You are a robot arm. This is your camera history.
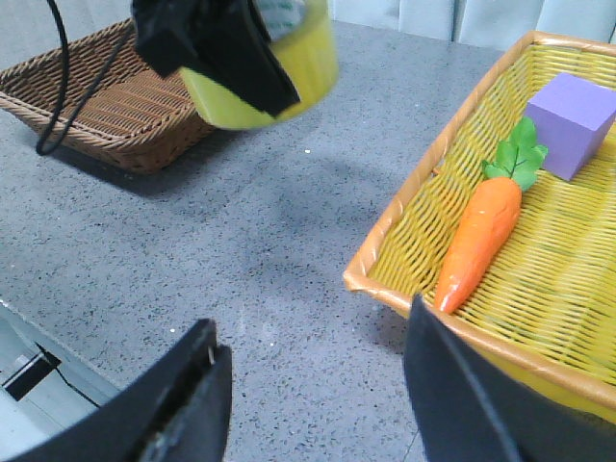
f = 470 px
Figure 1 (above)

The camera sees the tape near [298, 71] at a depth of 296 mm.
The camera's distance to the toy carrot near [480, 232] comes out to 347 mm.
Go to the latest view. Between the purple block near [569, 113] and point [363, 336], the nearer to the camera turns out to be point [363, 336].
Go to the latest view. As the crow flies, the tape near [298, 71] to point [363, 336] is 183 mm.
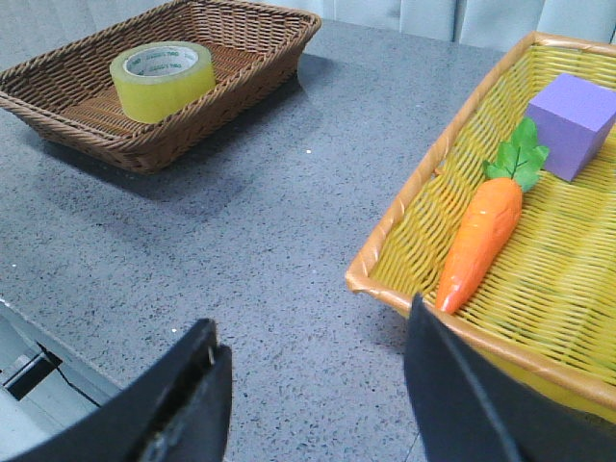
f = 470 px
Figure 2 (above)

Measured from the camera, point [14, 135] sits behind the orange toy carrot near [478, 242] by 207 mm.
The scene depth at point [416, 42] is 698 mm.
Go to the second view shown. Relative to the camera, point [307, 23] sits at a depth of 599 mm.
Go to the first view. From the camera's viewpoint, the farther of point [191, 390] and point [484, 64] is point [484, 64].
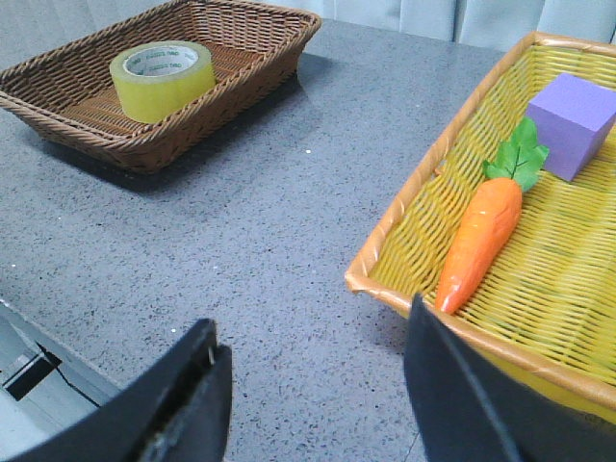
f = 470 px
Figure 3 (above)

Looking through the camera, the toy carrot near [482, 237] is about 346 mm away.
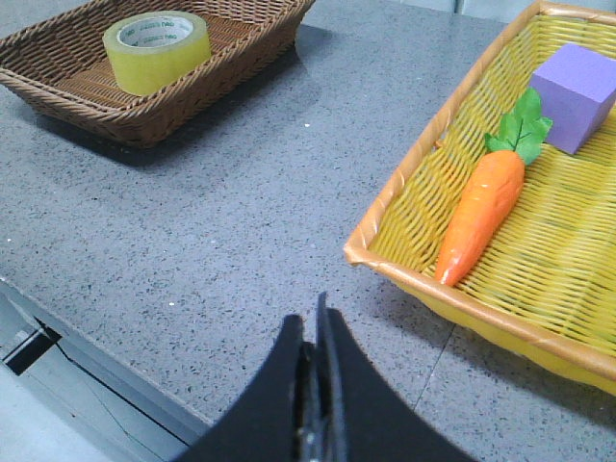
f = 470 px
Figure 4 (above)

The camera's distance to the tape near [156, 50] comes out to 482 mm.
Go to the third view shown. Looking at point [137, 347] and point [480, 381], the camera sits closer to point [480, 381].
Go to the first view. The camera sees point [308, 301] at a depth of 355 mm.
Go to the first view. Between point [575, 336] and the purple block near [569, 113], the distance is 190 mm.
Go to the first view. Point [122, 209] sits 444 mm from the camera.
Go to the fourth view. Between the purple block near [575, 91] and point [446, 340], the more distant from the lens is the purple block near [575, 91].
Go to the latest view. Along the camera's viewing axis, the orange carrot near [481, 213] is 338 mm out.
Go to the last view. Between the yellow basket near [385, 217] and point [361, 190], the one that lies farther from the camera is point [361, 190].
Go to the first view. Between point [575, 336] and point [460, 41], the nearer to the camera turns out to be point [575, 336].
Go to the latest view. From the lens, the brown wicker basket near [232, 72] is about 504 mm away.
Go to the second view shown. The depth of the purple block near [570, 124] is 395 mm.
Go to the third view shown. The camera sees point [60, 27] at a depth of 803 mm.
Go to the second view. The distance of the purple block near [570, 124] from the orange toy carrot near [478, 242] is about 143 mm.
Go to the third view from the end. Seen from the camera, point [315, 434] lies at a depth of 283 mm.
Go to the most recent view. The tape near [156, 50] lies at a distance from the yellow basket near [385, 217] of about 318 mm.
